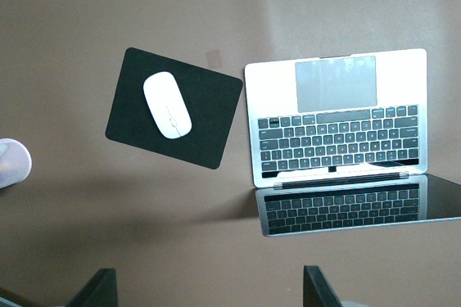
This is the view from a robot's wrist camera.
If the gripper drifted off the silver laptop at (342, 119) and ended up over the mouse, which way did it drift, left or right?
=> Left.
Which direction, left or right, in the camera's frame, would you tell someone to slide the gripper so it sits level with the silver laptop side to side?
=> Right.
